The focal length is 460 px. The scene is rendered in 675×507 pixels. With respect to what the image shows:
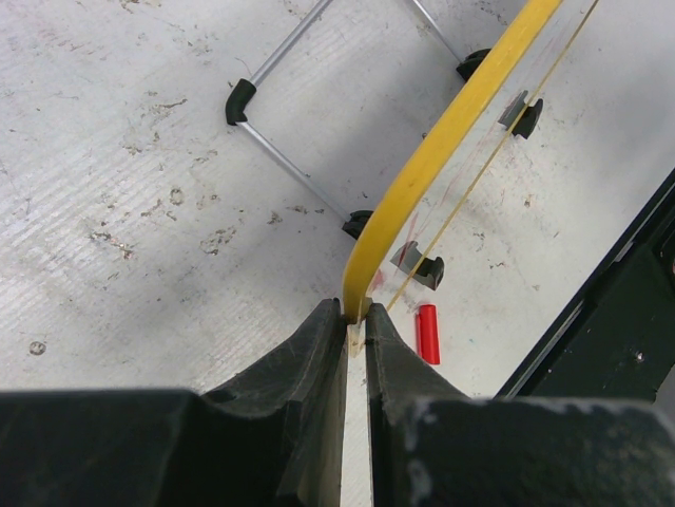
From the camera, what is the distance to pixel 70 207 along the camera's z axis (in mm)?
233

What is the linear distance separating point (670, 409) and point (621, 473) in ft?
1.787

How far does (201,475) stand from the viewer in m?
0.038

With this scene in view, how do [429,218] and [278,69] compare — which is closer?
[278,69]

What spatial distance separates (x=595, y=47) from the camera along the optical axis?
386mm

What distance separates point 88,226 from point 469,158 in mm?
247

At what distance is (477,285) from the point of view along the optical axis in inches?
13.25

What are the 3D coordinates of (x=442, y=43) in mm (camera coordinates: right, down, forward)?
(75, -148, 319)

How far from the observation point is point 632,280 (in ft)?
1.334

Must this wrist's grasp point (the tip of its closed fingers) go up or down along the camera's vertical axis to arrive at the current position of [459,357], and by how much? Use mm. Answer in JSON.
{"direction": "down", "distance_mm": 58}

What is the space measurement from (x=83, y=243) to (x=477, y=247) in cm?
25.2

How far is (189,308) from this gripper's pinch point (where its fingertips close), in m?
0.138

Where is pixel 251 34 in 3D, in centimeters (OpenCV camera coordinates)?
(-4.9, -12.6, 26.6)

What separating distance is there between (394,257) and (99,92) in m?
0.190

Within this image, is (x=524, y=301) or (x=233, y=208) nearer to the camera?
(x=233, y=208)

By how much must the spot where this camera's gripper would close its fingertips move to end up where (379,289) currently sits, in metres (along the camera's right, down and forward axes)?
(0.022, 0.005, 0.150)

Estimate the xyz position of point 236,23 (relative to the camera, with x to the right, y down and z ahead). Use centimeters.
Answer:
(-5.6, -13.0, 26.3)

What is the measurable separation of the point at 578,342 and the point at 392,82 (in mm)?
269

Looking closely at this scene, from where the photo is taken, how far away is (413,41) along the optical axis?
30.9cm

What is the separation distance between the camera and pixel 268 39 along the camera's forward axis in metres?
0.270

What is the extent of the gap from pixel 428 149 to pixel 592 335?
0.382 m

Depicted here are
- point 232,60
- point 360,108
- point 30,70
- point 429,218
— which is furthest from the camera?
point 429,218

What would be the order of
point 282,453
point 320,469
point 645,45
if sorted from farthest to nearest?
point 645,45 → point 320,469 → point 282,453

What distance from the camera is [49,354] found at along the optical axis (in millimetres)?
230

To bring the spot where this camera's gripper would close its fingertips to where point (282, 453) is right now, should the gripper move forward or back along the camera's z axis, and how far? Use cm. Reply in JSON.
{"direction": "back", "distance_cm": 9.7}

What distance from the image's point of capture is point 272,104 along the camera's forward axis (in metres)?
0.272

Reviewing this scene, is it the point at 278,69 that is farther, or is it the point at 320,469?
the point at 278,69
